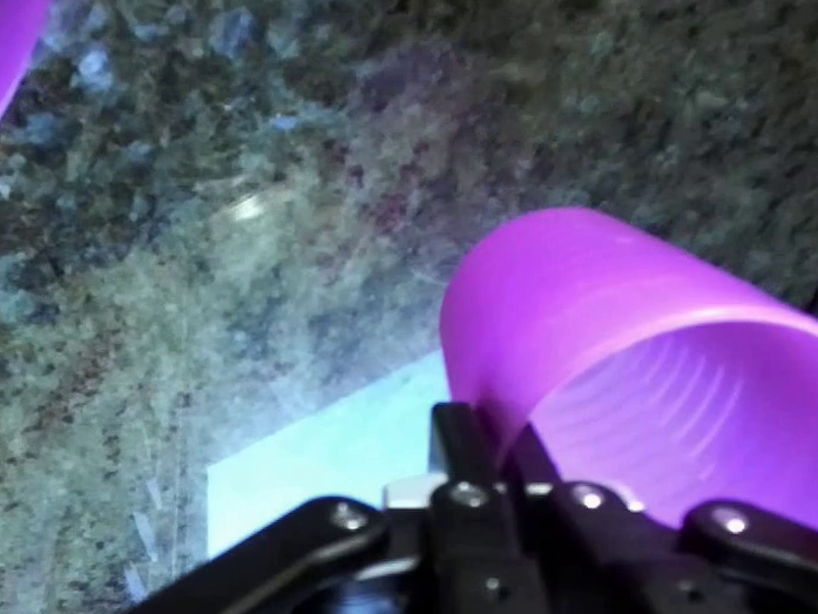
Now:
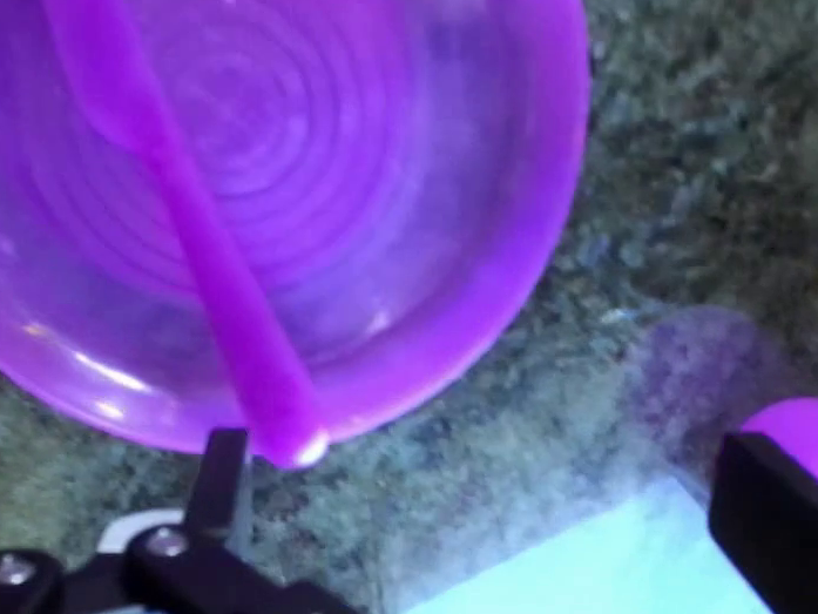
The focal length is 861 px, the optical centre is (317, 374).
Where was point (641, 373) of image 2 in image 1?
[306, 204]
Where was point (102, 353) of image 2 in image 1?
out of view
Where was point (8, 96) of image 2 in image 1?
out of view
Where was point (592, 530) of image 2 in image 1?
[259, 397]
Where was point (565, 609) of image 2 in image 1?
[235, 487]
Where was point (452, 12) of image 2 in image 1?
out of view
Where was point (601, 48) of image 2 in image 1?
out of view
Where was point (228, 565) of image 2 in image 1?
on the gripper
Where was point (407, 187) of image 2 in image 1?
out of view
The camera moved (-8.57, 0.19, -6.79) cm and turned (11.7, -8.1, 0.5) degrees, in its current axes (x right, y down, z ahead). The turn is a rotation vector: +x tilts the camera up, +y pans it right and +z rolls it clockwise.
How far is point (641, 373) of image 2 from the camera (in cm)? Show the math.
In image 1: (306, 204)
Lens distortion: small
Without the rotation = (306, 204) rotated by (-11.7, 8.1, -0.5) degrees = (427, 381)
Disparity in x = 427 − 641 = -214 px
Pixels from centre = 427 − 317 = 110 px
Depth = (focal length × move right − pixels from centre × move ahead) / disparity = (861 × (-8.57) − 110 × (-6.79)) / (-214) = (-7378.77 − (-746.9)) / (-214) = -6631.87 / (-214) = 31.0 cm
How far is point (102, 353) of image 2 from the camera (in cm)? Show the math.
In image 1: out of view, so can't triangulate
Depth ≈ 25.3 cm
